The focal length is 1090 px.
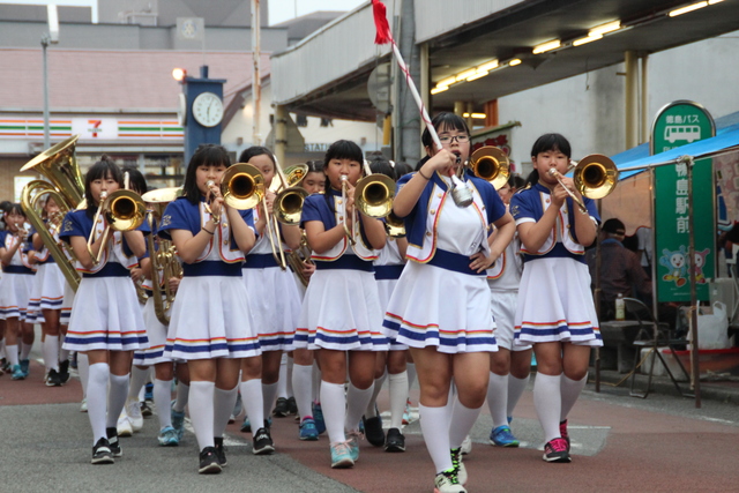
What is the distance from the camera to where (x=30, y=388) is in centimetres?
1198

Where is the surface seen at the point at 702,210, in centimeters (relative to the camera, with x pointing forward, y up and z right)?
(1139, 37, 348)

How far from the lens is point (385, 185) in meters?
6.29

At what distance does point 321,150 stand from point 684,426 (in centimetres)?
3395

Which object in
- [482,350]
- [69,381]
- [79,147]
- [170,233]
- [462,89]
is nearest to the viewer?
[482,350]

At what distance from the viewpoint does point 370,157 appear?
8.55 m

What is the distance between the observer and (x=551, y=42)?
52.8ft

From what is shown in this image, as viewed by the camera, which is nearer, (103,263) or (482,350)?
(482,350)

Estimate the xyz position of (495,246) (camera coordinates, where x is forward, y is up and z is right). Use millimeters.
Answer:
(5973, 0, 693)

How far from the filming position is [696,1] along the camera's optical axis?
13445mm

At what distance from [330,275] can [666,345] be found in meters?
5.32

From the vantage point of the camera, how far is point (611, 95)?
23688 millimetres

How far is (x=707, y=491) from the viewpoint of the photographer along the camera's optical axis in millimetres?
5941

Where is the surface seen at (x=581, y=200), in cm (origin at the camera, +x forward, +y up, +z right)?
(675, 29, 131)

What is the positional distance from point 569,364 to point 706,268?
494 centimetres

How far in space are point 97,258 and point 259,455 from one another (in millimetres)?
1678

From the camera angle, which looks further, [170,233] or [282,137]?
[282,137]

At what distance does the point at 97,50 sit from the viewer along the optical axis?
4325 centimetres

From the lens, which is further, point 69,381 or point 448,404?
point 69,381

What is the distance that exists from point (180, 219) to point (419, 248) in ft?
5.29

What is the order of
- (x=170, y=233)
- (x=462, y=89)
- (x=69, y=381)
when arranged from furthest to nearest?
(x=462, y=89) > (x=69, y=381) > (x=170, y=233)

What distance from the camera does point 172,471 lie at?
21.7 ft

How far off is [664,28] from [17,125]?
90.3ft
